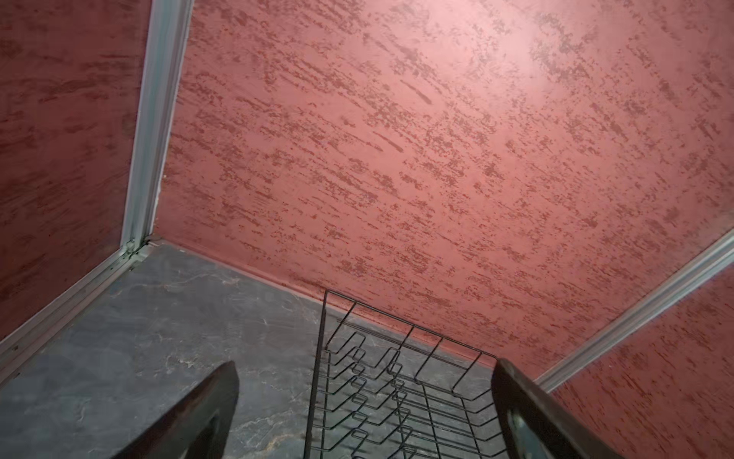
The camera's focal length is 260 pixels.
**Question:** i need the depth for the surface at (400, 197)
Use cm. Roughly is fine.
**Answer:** The depth is 52 centimetres.

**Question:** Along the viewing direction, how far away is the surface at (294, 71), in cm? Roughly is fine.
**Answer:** Approximately 41 centimetres.

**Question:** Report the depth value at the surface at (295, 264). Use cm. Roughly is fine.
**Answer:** Approximately 60 centimetres.

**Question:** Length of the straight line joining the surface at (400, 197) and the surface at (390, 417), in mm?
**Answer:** My estimate is 396 millimetres.

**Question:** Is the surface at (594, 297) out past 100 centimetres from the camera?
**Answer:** No

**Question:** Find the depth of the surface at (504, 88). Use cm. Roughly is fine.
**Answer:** Estimated at 43 centimetres.

